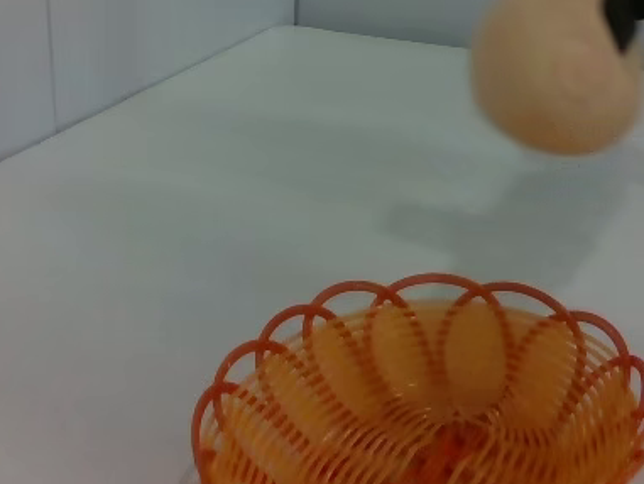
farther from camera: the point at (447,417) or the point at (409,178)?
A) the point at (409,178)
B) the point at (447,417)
A
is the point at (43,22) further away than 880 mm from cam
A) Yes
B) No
B
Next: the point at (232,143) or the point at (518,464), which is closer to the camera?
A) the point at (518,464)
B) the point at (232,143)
A
